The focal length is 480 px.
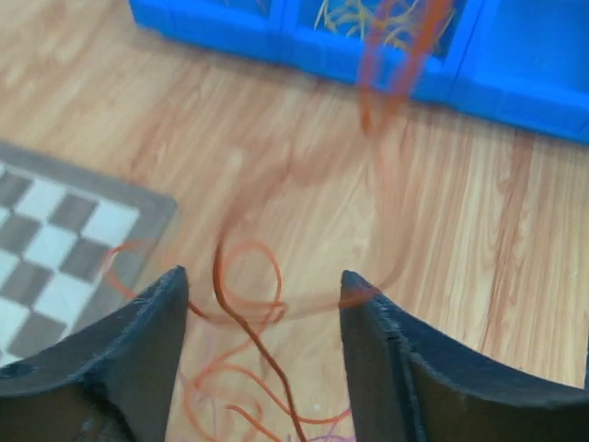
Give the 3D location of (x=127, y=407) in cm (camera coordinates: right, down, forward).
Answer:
(-2.9, 3.3, 8.2)

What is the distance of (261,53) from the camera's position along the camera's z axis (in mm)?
450

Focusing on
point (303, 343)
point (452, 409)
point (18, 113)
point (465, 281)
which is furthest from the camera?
point (18, 113)

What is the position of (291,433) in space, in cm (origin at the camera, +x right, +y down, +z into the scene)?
(-0.2, 13.5, 30.3)

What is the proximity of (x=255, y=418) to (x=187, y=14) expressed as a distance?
34.9cm

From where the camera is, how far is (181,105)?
44.3 cm

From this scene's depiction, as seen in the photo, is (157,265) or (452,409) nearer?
(452,409)

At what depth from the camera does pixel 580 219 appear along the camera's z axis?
39.4 cm

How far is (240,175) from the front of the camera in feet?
1.328

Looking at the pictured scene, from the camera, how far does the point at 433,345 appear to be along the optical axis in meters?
0.092

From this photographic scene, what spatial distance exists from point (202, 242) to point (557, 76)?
375 mm

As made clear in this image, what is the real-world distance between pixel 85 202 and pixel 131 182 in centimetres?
4.9

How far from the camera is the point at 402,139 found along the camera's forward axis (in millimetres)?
431

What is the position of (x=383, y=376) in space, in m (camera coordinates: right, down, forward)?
(0.018, 0.032, 0.099)

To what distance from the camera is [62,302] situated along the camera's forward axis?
31.6cm

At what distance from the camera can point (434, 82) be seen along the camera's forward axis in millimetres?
412

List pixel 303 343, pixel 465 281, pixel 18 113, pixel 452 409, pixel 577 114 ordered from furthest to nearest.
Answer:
pixel 18 113
pixel 577 114
pixel 465 281
pixel 303 343
pixel 452 409

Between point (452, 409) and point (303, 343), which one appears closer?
point (452, 409)

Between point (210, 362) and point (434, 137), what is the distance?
27.2cm

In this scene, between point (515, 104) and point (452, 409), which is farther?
point (515, 104)

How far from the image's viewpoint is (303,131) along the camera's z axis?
43.2 cm

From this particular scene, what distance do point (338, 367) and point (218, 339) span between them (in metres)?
0.084

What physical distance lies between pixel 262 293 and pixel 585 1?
0.477 metres
